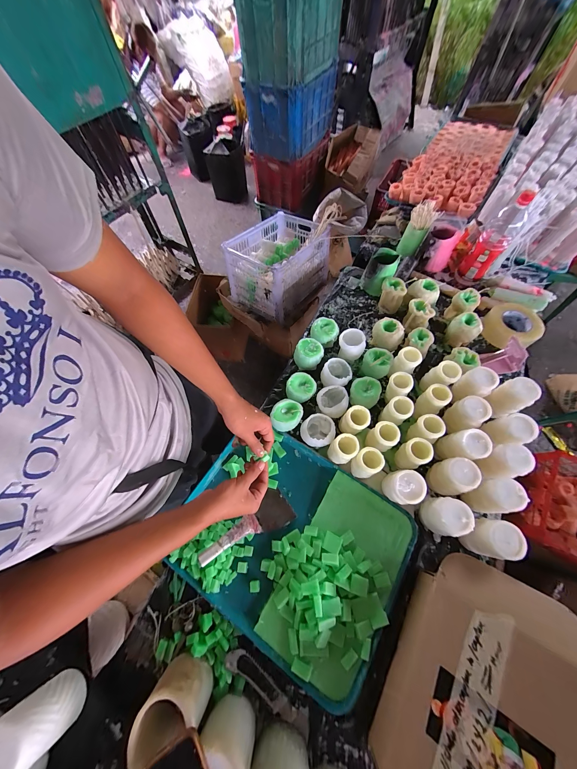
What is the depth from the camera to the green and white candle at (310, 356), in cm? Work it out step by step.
Opposite edges: (308, 337), (308, 371)
Physical size across the line of sight ≈ 9.0 cm
Size in the image = 371 - 337 = 34 px
Focal length ≈ 250 px
Distance from the camera = focal length · physical size / size in the image = 250 · 9.0 / 34 = 66.2 cm
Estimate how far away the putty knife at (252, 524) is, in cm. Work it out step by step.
Opposite edges: (201, 566), (279, 492)
Physical size across the line of sight ≈ 22.5 cm
Size in the image = √((279 - 201)² + (566 - 492)²) = 108 px
Distance from the camera = focal length · physical size / size in the image = 250 · 22.5 / 108 = 52.1 cm
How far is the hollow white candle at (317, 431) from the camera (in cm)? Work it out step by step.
Opposite edges: (299, 431), (335, 431)
Physical size across the line of sight ≈ 8.4 cm
Size in the image = 335 - 299 = 36 px
Distance from the camera = focal length · physical size / size in the image = 250 · 8.4 / 36 = 58.3 cm
